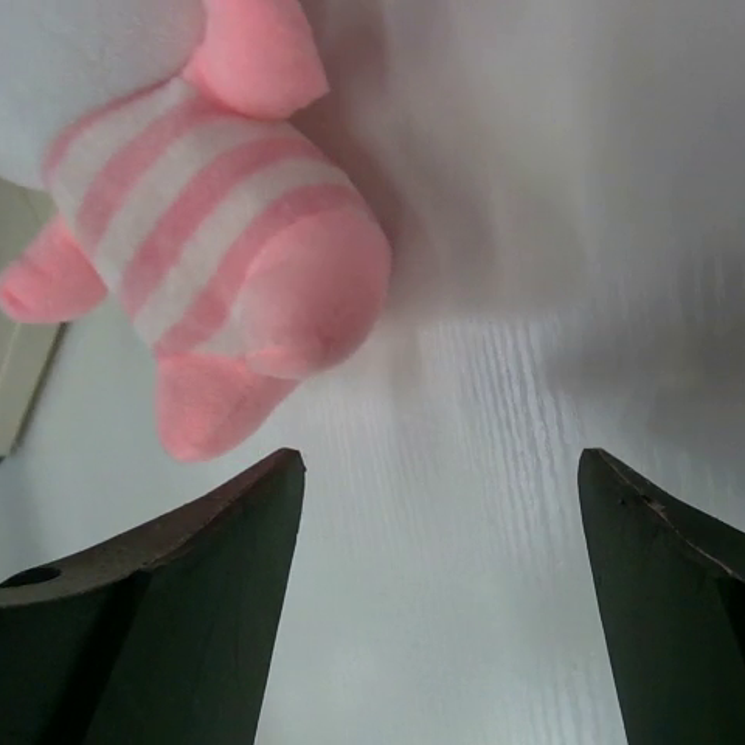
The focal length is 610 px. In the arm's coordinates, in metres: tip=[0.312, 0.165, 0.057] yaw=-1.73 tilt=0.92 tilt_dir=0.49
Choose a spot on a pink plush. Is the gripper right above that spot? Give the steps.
Pink plush: at (241, 252)
Going straight down, the gripper lands at: (522, 428)
Error right in the image ≈ -0.042 m
Error up in the image ≈ 0.049 m
Image right, in the arm's axes = (cos(yaw), sin(yaw)) = (cos(-1.73), sin(-1.73)) = (-0.159, -0.987)
Image up, in the arm's axes = (-sin(yaw), cos(yaw)) = (0.987, -0.159)
Move = error right · image right + error up · image up = -0.042 · (-0.159, -0.987) + 0.049 · (0.987, -0.159) = (0.055, 0.034) m
Target = tip + move = (0.312, 0.165) + (0.055, 0.034) = (0.367, 0.199) m
Distance to move = √(0.055² + 0.034²) = 0.065 m
Lined up (within 0.02 m)? 0.065 ≥ 0.02, so no
